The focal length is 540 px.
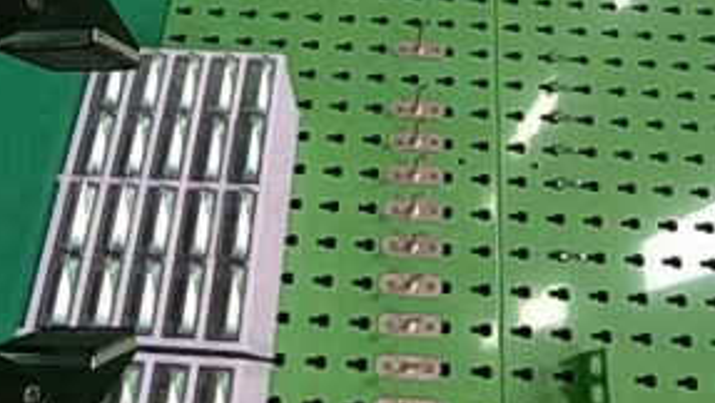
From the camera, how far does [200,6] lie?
32.46 inches

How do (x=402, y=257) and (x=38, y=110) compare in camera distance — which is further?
(x=402, y=257)

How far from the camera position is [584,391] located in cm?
61.7

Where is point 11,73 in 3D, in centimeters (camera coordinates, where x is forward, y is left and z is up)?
(49.4, 31.6, 11.7)

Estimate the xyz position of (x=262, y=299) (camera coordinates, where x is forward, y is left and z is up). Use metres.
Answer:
(0.586, 0.102, -0.107)

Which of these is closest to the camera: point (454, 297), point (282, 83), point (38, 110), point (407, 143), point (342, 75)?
point (38, 110)

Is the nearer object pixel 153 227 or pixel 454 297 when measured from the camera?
pixel 153 227

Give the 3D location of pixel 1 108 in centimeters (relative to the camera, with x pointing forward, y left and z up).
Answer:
(48.4, 31.7, 8.3)

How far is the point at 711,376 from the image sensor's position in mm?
635

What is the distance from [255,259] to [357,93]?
33.1 cm

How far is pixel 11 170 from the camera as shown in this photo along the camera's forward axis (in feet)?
1.655

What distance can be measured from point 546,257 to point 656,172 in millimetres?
202

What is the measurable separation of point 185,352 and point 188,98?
0.271 m

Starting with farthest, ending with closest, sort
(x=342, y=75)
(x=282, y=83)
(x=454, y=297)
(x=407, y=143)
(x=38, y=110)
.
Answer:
(x=342, y=75) → (x=407, y=143) → (x=454, y=297) → (x=282, y=83) → (x=38, y=110)

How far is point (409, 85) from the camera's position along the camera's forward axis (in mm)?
774

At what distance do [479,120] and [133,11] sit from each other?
1.600 feet

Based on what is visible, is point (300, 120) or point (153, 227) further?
point (300, 120)

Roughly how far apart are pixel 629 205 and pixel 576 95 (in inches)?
6.83

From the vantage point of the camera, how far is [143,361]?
0.505 m

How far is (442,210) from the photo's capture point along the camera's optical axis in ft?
2.339

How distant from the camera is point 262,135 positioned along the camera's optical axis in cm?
58.4

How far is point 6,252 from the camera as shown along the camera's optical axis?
1.654 feet

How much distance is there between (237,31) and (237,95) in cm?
25.8
